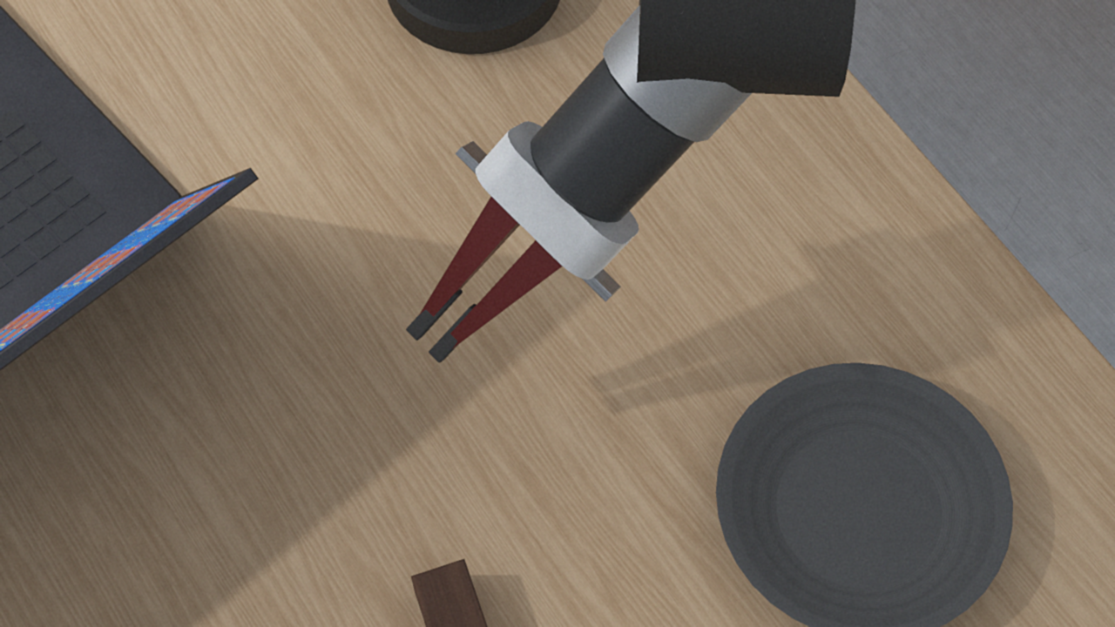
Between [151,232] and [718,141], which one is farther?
[718,141]

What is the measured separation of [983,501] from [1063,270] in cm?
108.6

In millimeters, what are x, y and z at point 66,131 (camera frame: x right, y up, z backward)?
(-341, 127, -1251)

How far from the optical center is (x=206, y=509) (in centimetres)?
113.9

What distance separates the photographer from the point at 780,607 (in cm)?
108.5

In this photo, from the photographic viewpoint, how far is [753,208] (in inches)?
48.67

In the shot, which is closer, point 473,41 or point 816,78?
point 816,78

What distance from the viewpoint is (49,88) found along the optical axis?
1.27 meters

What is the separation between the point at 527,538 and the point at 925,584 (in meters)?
0.25

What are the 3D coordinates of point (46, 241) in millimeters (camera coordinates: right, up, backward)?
(-343, 48, -1211)

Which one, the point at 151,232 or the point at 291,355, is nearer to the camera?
the point at 151,232

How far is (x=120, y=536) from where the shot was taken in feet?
3.71

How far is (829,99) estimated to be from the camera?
127.6 cm

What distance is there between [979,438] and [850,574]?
0.12 metres

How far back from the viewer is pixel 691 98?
95.0 cm

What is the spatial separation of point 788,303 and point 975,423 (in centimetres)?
14.8

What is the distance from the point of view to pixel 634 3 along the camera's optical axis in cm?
131.3
